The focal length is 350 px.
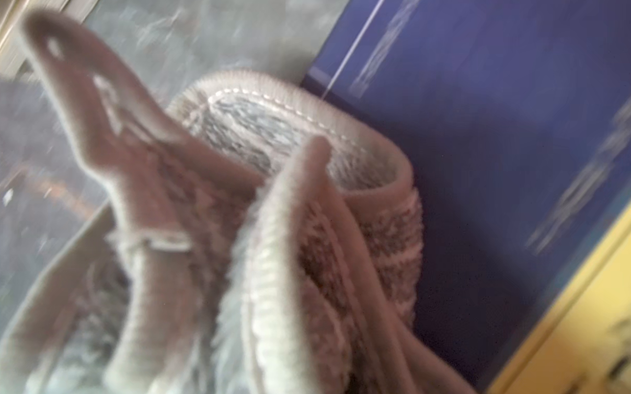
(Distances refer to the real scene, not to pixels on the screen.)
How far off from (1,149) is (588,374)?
0.958ft

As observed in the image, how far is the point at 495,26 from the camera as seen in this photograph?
9.4 centimetres

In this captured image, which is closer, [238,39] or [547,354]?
[547,354]

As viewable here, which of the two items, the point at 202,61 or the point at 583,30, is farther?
the point at 202,61

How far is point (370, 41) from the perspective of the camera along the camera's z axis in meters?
0.11

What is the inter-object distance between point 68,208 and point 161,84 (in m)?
0.08

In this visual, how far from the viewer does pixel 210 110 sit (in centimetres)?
11.3

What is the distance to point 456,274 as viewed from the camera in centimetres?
9.4

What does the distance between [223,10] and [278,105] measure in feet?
0.23

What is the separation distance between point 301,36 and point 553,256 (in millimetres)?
103

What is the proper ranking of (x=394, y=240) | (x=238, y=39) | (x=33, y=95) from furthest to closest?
(x=33, y=95) > (x=238, y=39) > (x=394, y=240)

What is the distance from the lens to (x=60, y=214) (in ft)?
0.59

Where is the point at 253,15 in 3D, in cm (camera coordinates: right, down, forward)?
(-2.6, -7.0, 14.1)

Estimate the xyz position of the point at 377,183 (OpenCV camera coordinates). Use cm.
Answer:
(1.7, -0.4, 9.9)

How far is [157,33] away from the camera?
0.17 meters

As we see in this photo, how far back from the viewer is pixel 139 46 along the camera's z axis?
6.64 inches

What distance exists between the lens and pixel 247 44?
141 millimetres

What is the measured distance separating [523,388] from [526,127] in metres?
0.06

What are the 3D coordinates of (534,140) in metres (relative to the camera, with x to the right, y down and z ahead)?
(0.054, -0.013, 0.087)

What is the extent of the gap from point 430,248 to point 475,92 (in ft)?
0.14

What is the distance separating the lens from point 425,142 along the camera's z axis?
0.326 ft

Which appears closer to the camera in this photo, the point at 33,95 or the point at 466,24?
the point at 466,24

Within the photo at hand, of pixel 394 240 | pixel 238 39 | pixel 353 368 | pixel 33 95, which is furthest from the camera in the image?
pixel 33 95
